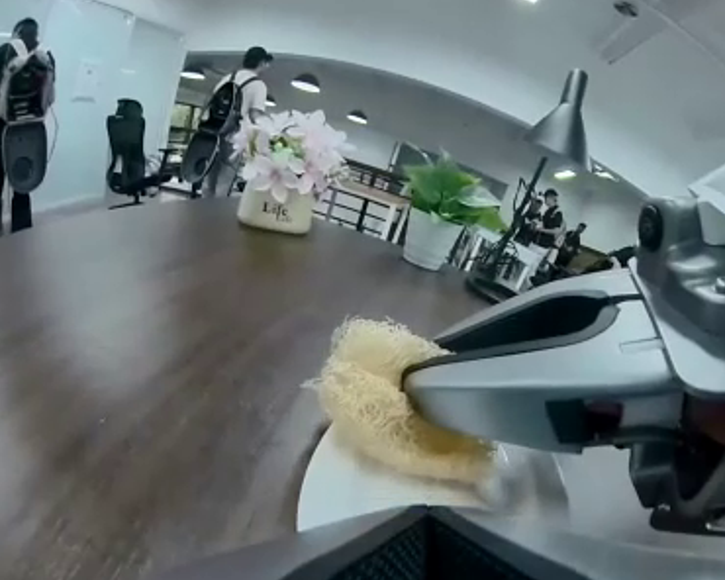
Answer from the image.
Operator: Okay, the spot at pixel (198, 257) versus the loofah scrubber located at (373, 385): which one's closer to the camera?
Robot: the loofah scrubber located at (373, 385)
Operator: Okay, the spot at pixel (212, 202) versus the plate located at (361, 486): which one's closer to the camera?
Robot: the plate located at (361, 486)
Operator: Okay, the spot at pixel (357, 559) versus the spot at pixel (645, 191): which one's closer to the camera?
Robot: the spot at pixel (357, 559)
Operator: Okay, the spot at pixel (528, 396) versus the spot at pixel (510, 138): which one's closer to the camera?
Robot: the spot at pixel (528, 396)
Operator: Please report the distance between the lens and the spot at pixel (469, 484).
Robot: 114 mm
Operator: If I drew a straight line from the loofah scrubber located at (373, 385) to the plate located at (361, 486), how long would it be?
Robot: 44 mm
